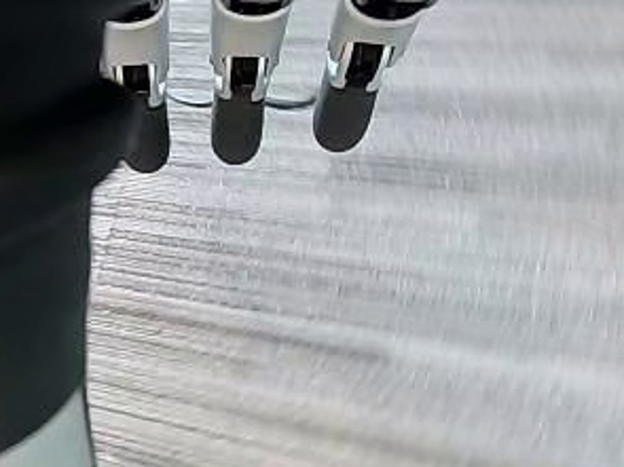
Out of the spot at pixel (115, 115) and the spot at pixel (572, 332), which one is the farther away?
1: the spot at pixel (115, 115)
2: the spot at pixel (572, 332)
Answer:
2
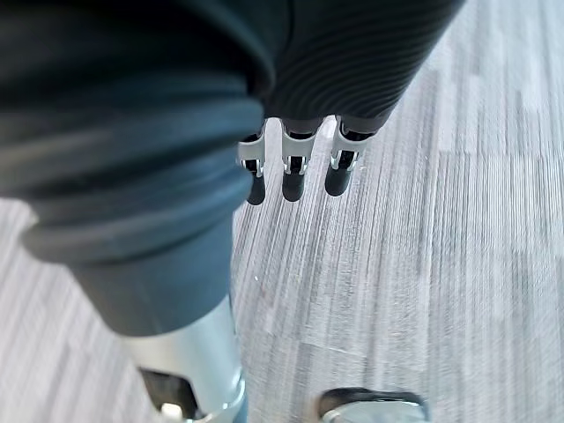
Out of the spot at pixel (211, 382) and the spot at pixel (535, 42), which one is the farther away?
1: the spot at pixel (211, 382)
2: the spot at pixel (535, 42)
Answer:
2
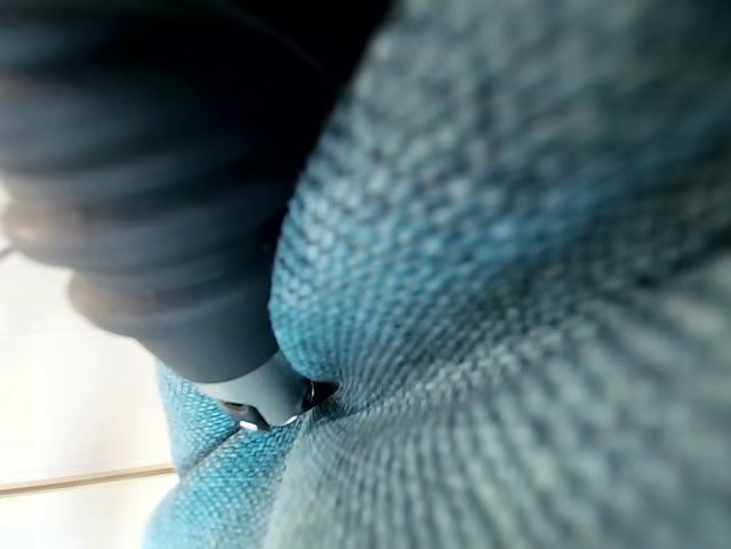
Out of the spot at pixel (218, 494) and the spot at pixel (295, 244), which one is the farther away?
1: the spot at pixel (295, 244)
2: the spot at pixel (218, 494)
Answer:
2
